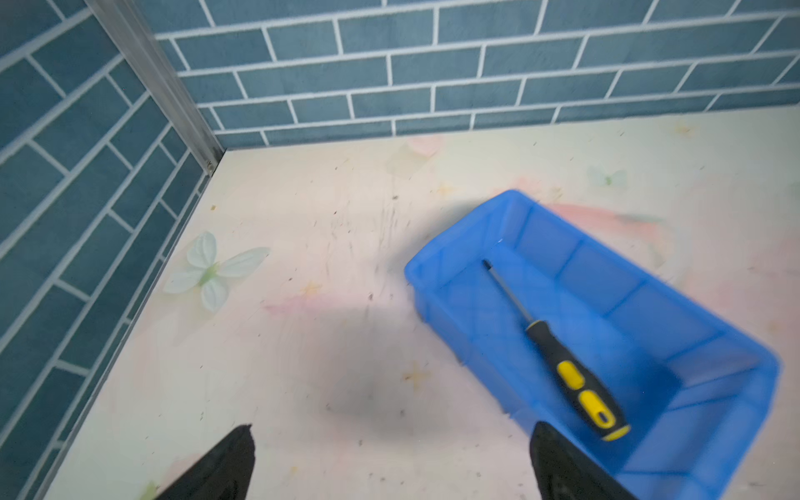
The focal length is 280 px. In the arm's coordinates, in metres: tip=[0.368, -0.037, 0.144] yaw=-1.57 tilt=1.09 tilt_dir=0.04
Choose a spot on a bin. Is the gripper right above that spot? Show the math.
Bin: pixel (650, 311)
Spot straight below the gripper: (403, 454)
Gap right in the image ≈ 0.196 m
Gap up in the image ≈ 0.083 m
Image right, in the arm's axes = (cos(yaw), sin(yaw)) = (cos(-1.57), sin(-1.57)) = (0.001, -1.000)
Image up, in the arm's axes = (-sin(yaw), cos(yaw)) = (1.000, 0.001)
Move = gap right × image right + gap up × image up = 0.196 × (0.001, -1.000) + 0.083 × (1.000, 0.001) = (0.083, -0.196) m
New position = tip + move = (0.368, -0.037) + (0.083, -0.196) = (0.451, -0.233) m
Length of the move = √(0.083² + (-0.196)²) = 0.213 m
Lined up (within 0.02 m)? 0.213 ≥ 0.02, so no
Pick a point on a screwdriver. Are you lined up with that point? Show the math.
Screwdriver: pixel (562, 360)
Spot straight below the gripper: (403, 454)
Gap right in the image ≈ 0.125 m
Gap up in the image ≈ 0.054 m
Image right, in the arm's axes = (cos(yaw), sin(yaw)) = (cos(-1.57), sin(-1.57)) = (0.001, -1.000)
Image up, in the arm's axes = (-sin(yaw), cos(yaw)) = (1.000, 0.001)
Move = gap right × image right + gap up × image up = 0.125 × (0.001, -1.000) + 0.054 × (1.000, 0.001) = (0.054, -0.125) m
New position = tip + move = (0.368, -0.037) + (0.054, -0.125) = (0.422, -0.162) m
Length of the move = √(0.054² + (-0.125)²) = 0.136 m
Lined up (within 0.02 m)? 0.136 ≥ 0.02, so no
